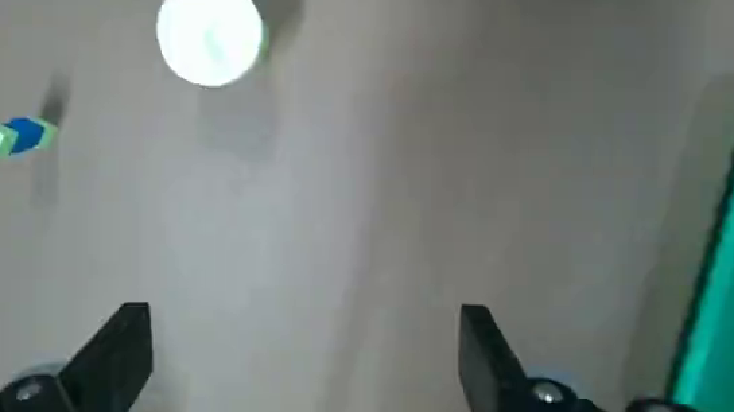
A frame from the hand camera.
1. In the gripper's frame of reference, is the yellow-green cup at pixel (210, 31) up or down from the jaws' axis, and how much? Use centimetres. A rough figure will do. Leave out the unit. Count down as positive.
-10
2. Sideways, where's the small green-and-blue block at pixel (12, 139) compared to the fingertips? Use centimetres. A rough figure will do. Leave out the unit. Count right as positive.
-25
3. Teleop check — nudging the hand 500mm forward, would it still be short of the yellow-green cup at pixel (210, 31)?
No.
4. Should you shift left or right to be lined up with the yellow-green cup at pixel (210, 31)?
left
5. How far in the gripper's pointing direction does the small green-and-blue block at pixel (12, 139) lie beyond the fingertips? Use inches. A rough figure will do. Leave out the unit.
10
